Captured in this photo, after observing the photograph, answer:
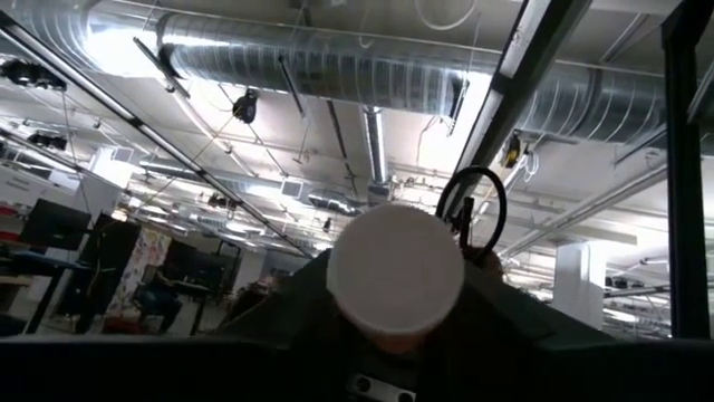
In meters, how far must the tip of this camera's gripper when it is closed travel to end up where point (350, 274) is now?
0.041

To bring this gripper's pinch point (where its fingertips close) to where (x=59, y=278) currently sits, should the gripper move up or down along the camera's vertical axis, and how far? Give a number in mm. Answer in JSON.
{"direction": "down", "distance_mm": 742}

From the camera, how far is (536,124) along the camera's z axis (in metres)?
2.473

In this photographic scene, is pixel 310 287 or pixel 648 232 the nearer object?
pixel 310 287

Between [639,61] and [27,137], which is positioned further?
[27,137]

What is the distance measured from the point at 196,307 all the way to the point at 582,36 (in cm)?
525.9

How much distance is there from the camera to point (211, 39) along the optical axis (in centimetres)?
258.8

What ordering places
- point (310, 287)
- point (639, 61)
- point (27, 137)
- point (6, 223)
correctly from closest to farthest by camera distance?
point (310, 287)
point (639, 61)
point (6, 223)
point (27, 137)

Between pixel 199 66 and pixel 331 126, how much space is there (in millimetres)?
1411

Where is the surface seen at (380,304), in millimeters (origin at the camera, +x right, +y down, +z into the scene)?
(4, 19, 68)

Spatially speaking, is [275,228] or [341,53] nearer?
[341,53]

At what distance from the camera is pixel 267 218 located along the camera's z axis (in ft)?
18.418

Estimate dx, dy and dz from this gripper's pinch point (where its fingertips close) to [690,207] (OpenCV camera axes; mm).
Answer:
(522, -14, 464)

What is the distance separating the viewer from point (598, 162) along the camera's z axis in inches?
131.08

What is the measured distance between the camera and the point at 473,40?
93.90 inches

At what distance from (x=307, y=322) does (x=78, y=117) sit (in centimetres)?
580.5

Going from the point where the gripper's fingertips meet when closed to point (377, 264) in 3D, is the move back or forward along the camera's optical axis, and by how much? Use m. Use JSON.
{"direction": "back", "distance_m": 0.039}

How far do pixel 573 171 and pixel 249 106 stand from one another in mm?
3312

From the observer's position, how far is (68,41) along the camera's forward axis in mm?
2829

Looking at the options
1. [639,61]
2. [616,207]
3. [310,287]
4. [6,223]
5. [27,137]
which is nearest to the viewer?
[310,287]

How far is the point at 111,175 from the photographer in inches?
202.28

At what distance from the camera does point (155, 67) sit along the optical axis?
292.1 cm

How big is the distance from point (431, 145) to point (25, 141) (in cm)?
525.8

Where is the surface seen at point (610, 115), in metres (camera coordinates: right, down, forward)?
(1.595, -0.559, 2.266)

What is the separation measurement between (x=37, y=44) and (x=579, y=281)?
5.878m

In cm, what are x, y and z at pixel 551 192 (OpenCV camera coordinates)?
(215.0, -12.5, 401.4)

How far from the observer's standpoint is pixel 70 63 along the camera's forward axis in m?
3.075
